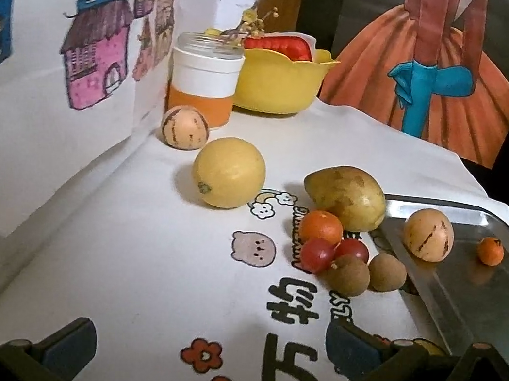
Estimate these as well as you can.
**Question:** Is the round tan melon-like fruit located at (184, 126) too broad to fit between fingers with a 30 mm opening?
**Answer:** Yes.

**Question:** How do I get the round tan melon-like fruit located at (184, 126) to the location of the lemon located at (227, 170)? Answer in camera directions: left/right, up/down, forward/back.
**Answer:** Right: 38 mm, then down: 61 mm, then back: 88 mm.

